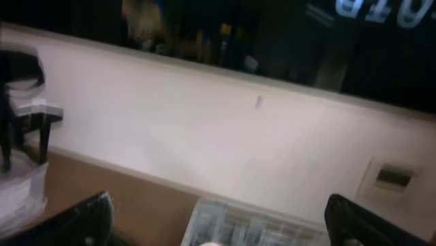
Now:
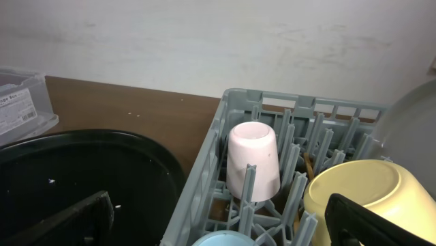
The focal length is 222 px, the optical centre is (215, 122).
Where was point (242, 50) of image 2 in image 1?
[217, 154]
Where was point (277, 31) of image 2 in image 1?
[246, 145]
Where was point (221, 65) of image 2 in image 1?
[199, 161]
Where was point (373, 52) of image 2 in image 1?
[318, 172]
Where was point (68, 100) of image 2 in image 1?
[57, 177]
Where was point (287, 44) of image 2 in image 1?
[253, 155]
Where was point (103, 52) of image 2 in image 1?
[98, 133]
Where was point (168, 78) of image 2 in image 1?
[152, 164]
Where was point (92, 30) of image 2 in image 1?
[94, 115]
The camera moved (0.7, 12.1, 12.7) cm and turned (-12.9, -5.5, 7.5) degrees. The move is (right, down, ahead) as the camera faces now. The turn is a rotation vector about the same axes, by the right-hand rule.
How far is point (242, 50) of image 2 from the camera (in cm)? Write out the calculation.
Same point in image 1: (217, 154)
Lens distortion: small
Without the rotation = (217, 154) rotated by (12.9, 5.5, -7.5) degrees = (239, 102)
Disparity in y = 102 - 50 = 52 px
Pixels from centre = 102 - 122 = -20 px
Depth = (focal length * move down - pixels from centre * move ahead) / disparity = (222 * 12.1 - (-20) * 12.7) / 52 = (2686.2 - (-254)) / 52 = 2940.2 / 52 = 56.5 cm
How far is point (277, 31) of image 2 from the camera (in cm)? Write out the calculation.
Same point in image 1: (246, 145)
Lens distortion: small
Without the rotation = (246, 145) rotated by (12.9, 5.5, -7.5) degrees = (268, 89)
Disparity in y = 89 - 31 = 58 px
Pixels from centre = 89 - 122 = -33 px
Depth = (focal length * move down - pixels from centre * move ahead) / disparity = (222 * 12.1 - (-33) * 12.7) / 58 = (2686.2 - (-419.1)) / 58 = 3105.3 / 58 = 53.5 cm
